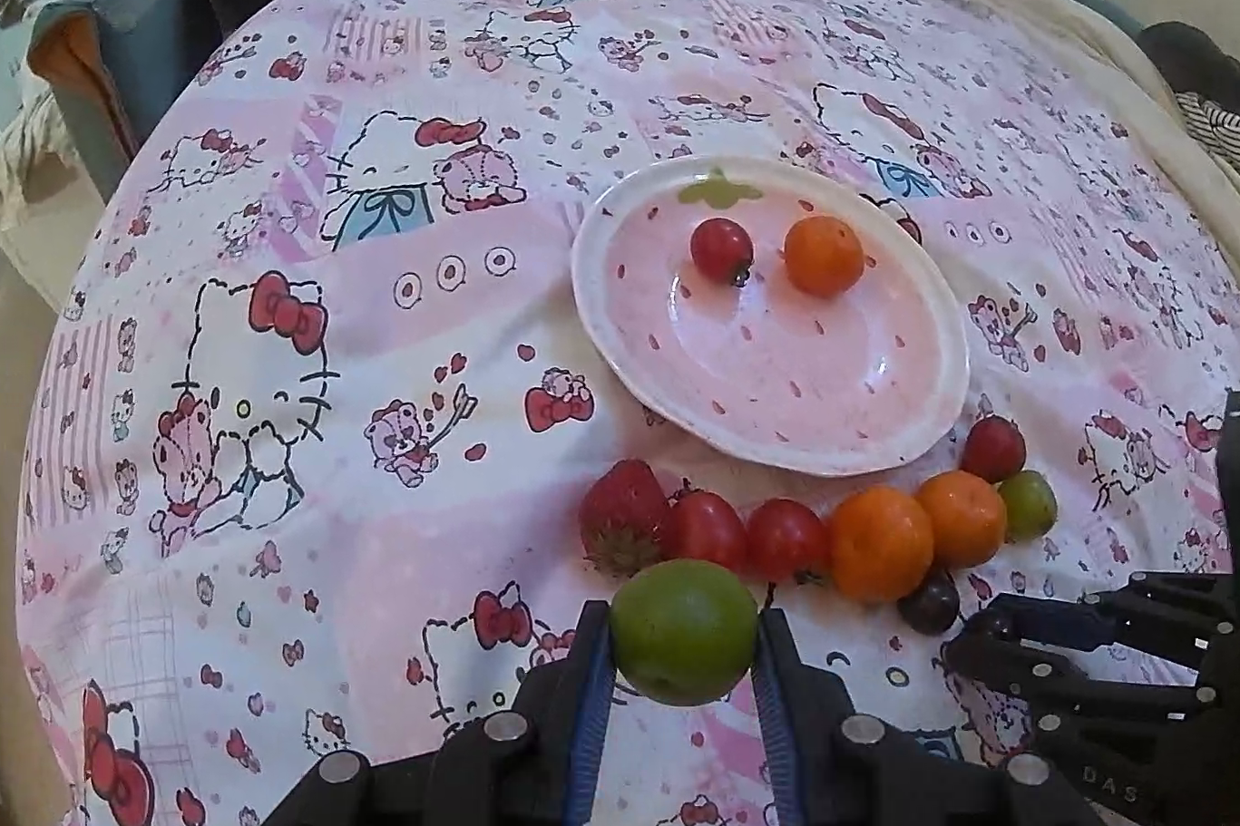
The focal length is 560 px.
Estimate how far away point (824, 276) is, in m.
0.26
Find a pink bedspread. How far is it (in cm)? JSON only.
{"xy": [327, 413], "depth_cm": 19.7}
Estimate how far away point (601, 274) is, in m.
0.23
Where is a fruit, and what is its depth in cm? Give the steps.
Position in the image: (685, 621)
Edge pixels: (611, 632), (756, 632)
Size in the image = 756 - 611 = 145 px
True size: about 2.9 cm
Distance from the camera = focal length * true size / size in the image = 560 * 2.9 / 145 = 11.2 cm
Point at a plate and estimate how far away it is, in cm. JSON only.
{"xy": [780, 375], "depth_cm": 25.2}
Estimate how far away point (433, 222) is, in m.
0.23
